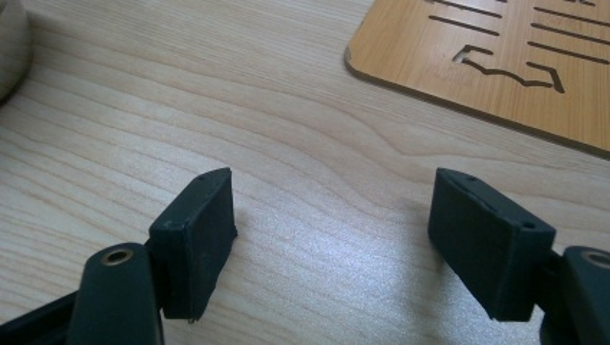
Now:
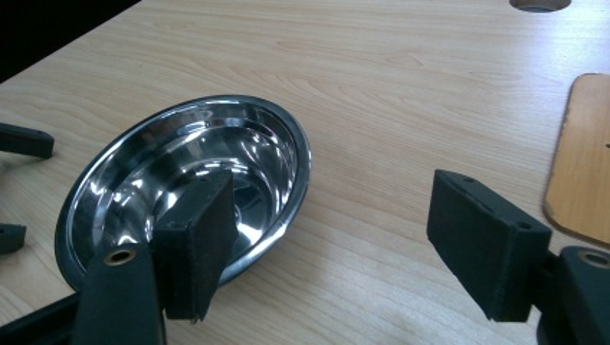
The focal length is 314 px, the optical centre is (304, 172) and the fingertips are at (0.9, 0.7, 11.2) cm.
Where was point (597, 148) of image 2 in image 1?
[411, 1]
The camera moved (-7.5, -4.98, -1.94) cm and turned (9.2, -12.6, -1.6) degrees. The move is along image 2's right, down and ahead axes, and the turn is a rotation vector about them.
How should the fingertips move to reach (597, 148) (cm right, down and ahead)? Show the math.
In image 1: (411, 1)
Lens distortion: small
Corrected for the turn = (411, 1) rotated by (-9.2, 12.6, 1.6) degrees = (489, 52)
Disparity in x = 489 - 597 = -108 px
Pixels from centre = 489 - 304 = 185 px
Depth = (focal length × move right - pixels from centre × move ahead) / disparity = (314 × (-7.5) - 185 × (-1.94)) / (-108) = (-2355 - (-358.9)) / (-108) = -1996.1 / (-108) = 18.5 cm
Right of the camera ≈ 17.5 cm
Down from the camera ≈ -1.4 cm
From the fingertips = (right, down, depth) - fingertips = (17.5, -1.4, 18.5) - (0.9, 0.7, 11.2) = (16.6, -2.1, 7.3) cm
If I closed now, would that point be between the fingertips? no
